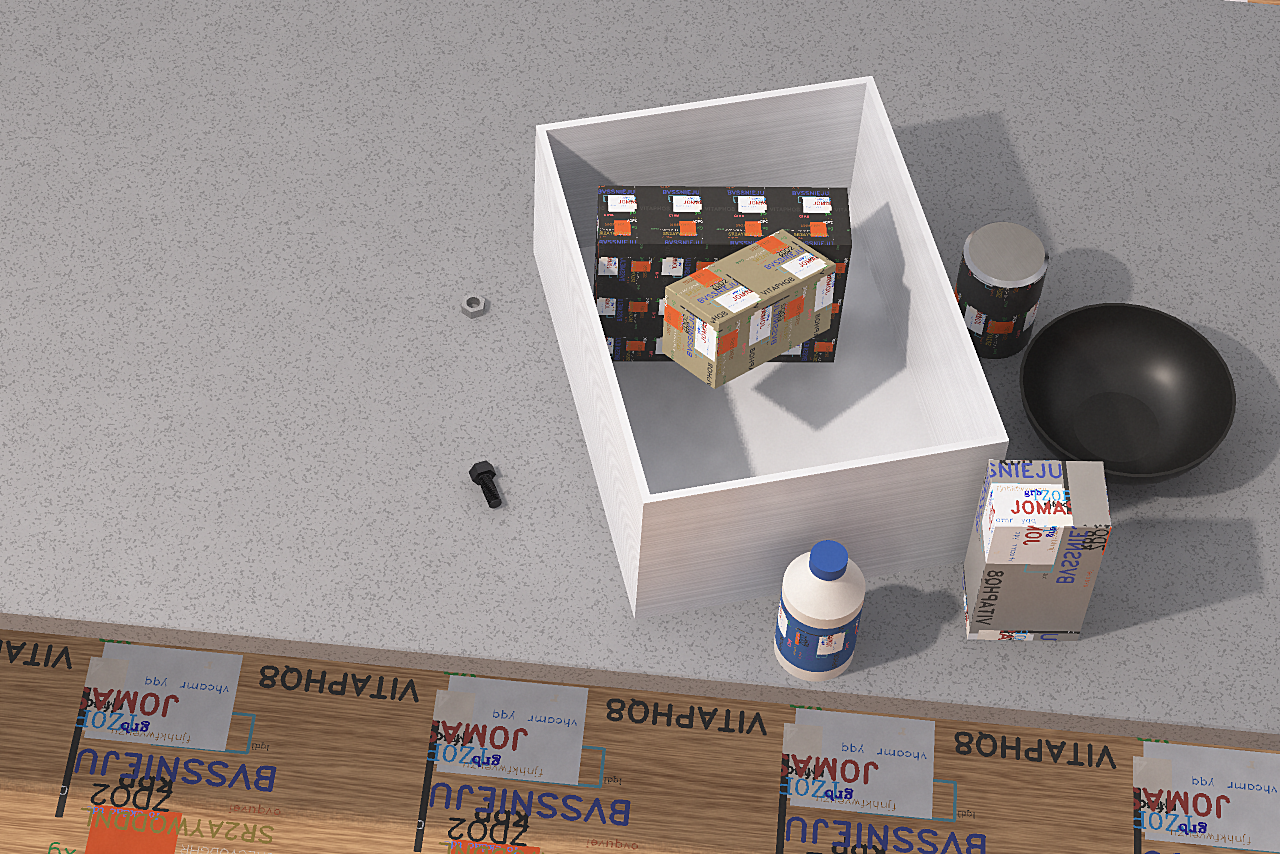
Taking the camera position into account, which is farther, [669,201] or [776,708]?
[776,708]

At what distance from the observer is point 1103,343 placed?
2.635m

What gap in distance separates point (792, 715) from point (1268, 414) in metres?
0.771

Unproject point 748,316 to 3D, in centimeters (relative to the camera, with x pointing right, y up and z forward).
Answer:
(8.8, 9.0, 242.8)

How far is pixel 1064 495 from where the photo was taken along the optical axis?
236.3 cm

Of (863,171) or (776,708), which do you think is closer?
(863,171)

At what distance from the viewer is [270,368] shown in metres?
2.613

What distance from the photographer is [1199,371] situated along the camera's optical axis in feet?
8.563

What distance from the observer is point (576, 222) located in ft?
8.769

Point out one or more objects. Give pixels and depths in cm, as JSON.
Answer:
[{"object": "can", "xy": [1001, 287], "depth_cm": 256.6}]

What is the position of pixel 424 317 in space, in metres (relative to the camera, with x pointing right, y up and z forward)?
(-0.191, 0.097, 2.654)

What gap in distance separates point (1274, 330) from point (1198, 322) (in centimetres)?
6.8

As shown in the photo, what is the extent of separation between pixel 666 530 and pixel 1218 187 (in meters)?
0.722

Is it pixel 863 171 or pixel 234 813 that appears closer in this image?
pixel 863 171

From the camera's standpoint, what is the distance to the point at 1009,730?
321.4 centimetres

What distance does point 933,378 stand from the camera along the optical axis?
2555mm

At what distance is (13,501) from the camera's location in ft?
8.269

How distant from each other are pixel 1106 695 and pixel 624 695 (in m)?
0.866
